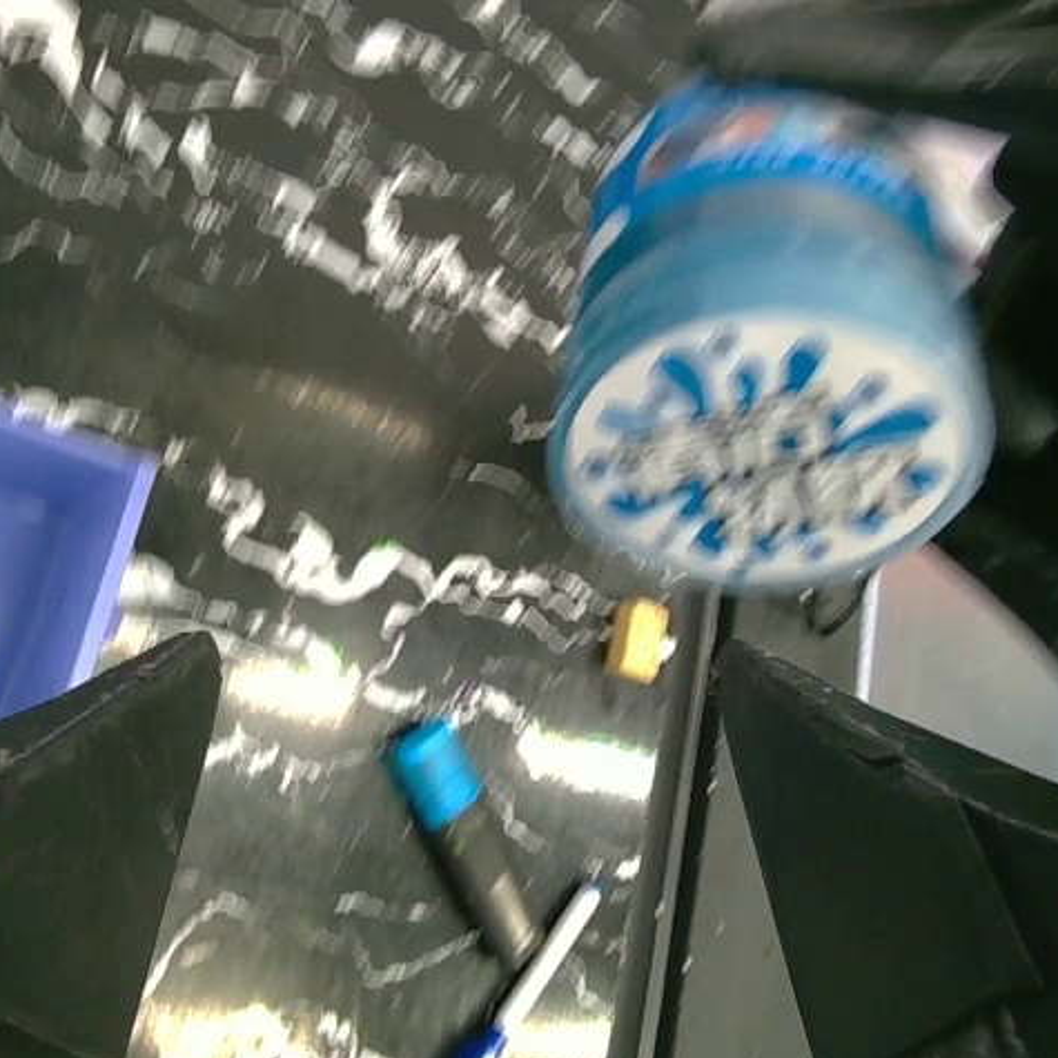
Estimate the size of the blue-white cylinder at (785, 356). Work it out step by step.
Real size: about 8.1 cm
Edges: (743, 591), (832, 102)
Apparent size = sqrt((832 - 743)^2 + (591 - 102)^2) = 497 px
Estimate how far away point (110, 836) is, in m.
0.11
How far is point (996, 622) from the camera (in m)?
0.65
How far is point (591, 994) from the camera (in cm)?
38.2
